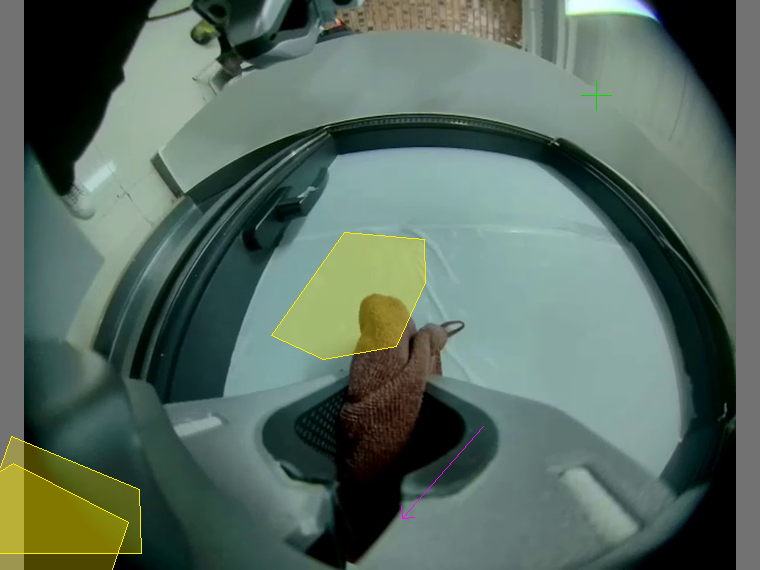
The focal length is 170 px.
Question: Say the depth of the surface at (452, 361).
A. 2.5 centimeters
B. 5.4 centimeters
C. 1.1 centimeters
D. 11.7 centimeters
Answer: D

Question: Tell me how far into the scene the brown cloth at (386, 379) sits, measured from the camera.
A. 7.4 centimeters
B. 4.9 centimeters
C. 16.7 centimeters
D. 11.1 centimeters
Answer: A

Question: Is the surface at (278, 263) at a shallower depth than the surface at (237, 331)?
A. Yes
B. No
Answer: B

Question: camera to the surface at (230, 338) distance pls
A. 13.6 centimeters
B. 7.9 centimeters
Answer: A

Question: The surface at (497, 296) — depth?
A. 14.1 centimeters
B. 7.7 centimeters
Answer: A

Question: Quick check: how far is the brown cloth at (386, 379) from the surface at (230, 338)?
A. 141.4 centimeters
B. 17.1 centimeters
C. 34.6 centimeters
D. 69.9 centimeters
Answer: B

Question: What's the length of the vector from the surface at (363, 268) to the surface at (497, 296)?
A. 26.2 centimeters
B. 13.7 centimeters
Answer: B

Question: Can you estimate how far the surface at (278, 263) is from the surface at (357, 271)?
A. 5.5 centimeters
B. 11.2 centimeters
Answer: B

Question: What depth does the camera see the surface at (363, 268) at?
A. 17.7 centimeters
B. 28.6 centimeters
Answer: A

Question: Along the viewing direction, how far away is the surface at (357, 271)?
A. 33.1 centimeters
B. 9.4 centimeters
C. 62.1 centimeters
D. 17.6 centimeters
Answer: D

